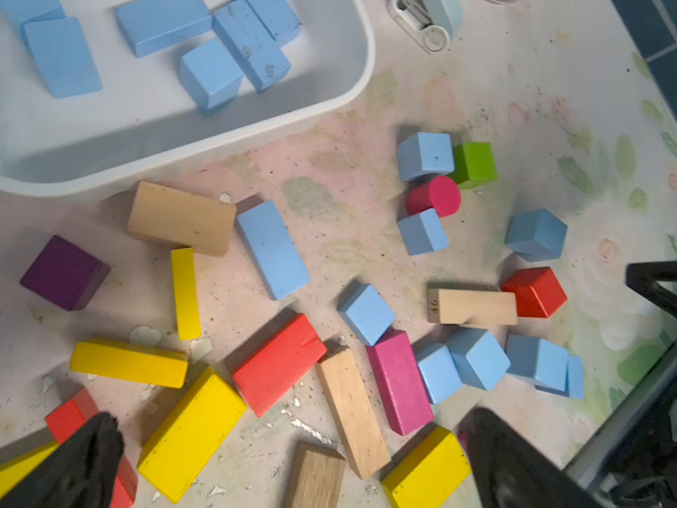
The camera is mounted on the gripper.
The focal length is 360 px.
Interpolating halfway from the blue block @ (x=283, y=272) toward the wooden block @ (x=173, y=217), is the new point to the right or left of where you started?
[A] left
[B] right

A

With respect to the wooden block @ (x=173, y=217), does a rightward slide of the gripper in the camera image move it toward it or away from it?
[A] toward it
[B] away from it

B

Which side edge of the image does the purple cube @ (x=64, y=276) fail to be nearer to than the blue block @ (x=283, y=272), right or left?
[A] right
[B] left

A

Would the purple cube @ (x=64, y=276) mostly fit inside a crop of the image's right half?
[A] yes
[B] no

B

